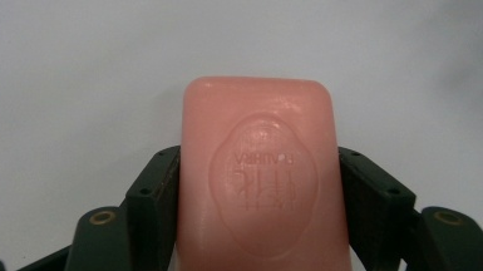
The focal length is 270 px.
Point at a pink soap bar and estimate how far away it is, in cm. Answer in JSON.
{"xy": [262, 244], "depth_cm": 6.9}
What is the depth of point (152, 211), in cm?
6.5
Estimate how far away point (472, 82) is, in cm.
12.9
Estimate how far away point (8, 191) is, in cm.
10.4
